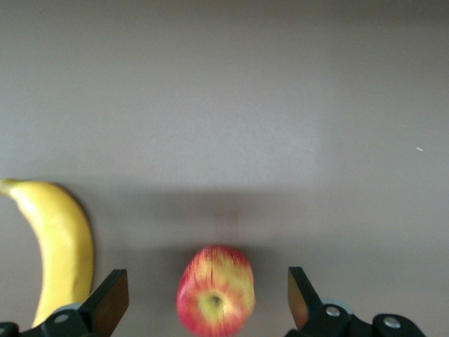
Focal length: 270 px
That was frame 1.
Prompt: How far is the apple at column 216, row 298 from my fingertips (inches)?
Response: 3.3 inches

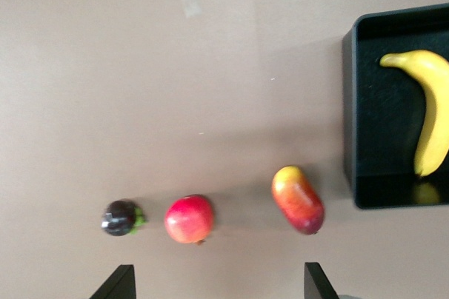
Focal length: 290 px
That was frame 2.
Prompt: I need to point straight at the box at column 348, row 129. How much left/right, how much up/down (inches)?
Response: right by 6.5 inches and up by 3.4 inches

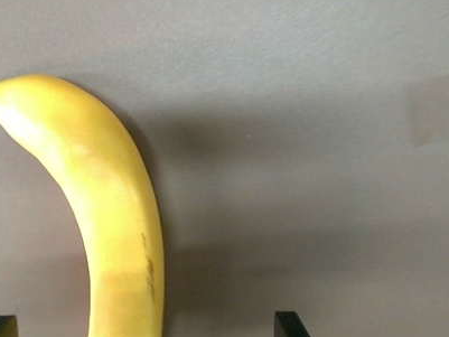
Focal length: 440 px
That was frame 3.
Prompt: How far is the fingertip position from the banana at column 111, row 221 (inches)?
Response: 2.0 inches

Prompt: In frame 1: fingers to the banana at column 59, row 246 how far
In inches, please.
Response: 6.4 inches

